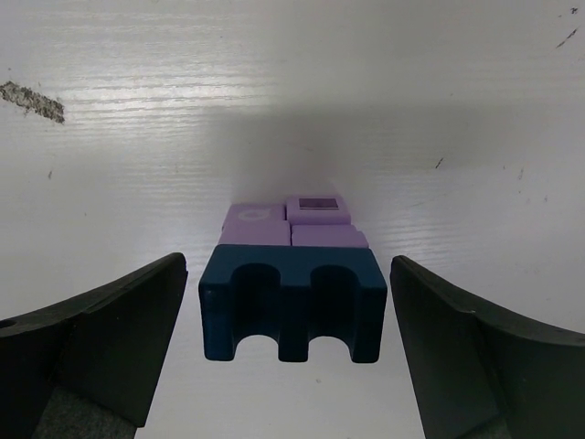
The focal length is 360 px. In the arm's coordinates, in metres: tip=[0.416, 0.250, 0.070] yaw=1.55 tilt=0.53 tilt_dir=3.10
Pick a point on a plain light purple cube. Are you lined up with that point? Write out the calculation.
Plain light purple cube: at (262, 232)
Spot straight below the gripper: (286, 262)
Offset right in the picture ≈ -0.009 m
Offset up in the picture ≈ 0.012 m
Picture right, in the arm's axes = (cos(yaw), sin(yaw)) = (cos(1.55), sin(1.55)) = (0.021, 1.000)
Picture up, in the arm's axes = (-sin(yaw), cos(yaw)) = (-1.000, 0.021)
Move = offset right * picture right + offset up * picture up = -0.009 * (0.021, 1.000) + 0.012 * (-1.000, 0.021) = (-0.012, -0.009) m
Goal = tip + move = (0.416, 0.250) + (-0.012, -0.009) = (0.404, 0.241) m
Length of the move = sqrt((-0.012)^2 + (-0.009)^2) = 0.015 m
Lined up (within 0.02 m)? 0.015 < 0.02, so yes
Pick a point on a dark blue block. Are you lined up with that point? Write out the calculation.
Dark blue block: at (291, 294)
Spot straight below the gripper: (286, 262)
Offset right in the picture ≈ 0.003 m
Offset up in the picture ≈ 0.007 m (as if seen from straight overhead; perspective puts the point's pixel below the landing spot)
Picture right, in the arm's axes = (cos(yaw), sin(yaw)) = (cos(1.55), sin(1.55)) = (0.021, 1.000)
Picture up, in the arm's axes = (-sin(yaw), cos(yaw)) = (-1.000, 0.021)
Move = offset right * picture right + offset up * picture up = 0.003 * (0.021, 1.000) + 0.007 * (-1.000, 0.021) = (-0.007, 0.003) m
Goal = tip + move = (0.416, 0.250) + (-0.007, 0.003) = (0.409, 0.253) m
Length of the move = sqrt((-0.007)^2 + 0.003^2) = 0.008 m
Lined up (within 0.02 m)? 0.008 < 0.02, so yes
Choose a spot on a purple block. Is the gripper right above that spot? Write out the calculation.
Purple block: at (305, 210)
Spot straight below the gripper: (286, 262)
Offset right in the picture ≈ 0.009 m
Offset up in the picture ≈ 0.013 m
Picture right, in the arm's axes = (cos(yaw), sin(yaw)) = (cos(1.55), sin(1.55)) = (0.021, 1.000)
Picture up, in the arm's axes = (-sin(yaw), cos(yaw)) = (-1.000, 0.021)
Move = offset right * picture right + offset up * picture up = 0.009 * (0.021, 1.000) + 0.013 * (-1.000, 0.021) = (-0.013, 0.009) m
Goal = tip + move = (0.416, 0.250) + (-0.013, 0.009) = (0.403, 0.259) m
Length of the move = sqrt((-0.013)^2 + 0.009^2) = 0.016 m
Lined up (within 0.02 m)? 0.016 < 0.02, so yes
